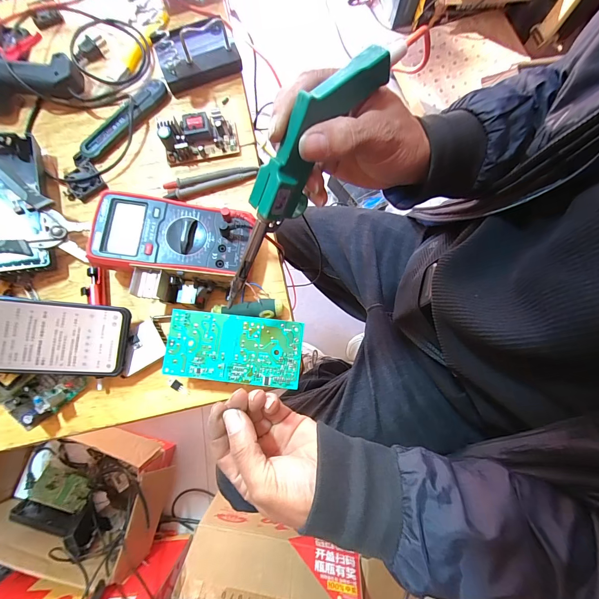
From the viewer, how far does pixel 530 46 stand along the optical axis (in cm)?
100.9

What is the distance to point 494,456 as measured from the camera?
0.325 metres

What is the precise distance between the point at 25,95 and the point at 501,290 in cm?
63.4

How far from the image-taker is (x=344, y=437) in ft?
0.914

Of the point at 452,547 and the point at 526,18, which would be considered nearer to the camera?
the point at 452,547

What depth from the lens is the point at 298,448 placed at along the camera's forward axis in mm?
275

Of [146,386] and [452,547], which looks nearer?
[452,547]

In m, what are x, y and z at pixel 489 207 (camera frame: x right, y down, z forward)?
(0.209, -0.101, 0.337)

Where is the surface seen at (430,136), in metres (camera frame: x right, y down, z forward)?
(0.109, -0.135, 0.254)

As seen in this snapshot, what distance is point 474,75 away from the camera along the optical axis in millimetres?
986

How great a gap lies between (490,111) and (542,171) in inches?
2.74

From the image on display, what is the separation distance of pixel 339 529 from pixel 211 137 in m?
0.454

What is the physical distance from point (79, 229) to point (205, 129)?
0.204 m

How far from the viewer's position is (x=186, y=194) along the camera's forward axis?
15.89 inches

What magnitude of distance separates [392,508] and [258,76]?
0.787 meters

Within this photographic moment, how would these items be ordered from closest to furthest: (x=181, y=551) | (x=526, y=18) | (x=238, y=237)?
(x=238, y=237)
(x=181, y=551)
(x=526, y=18)

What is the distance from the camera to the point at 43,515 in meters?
0.753

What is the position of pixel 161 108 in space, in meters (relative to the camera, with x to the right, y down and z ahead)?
(-0.195, -0.269, 0.431)

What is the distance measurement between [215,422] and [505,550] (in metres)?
0.228

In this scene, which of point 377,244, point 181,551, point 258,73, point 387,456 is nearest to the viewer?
point 387,456

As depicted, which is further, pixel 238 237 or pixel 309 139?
pixel 238 237

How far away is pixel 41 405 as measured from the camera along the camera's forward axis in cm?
33.4

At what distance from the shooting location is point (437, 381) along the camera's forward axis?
0.441 m
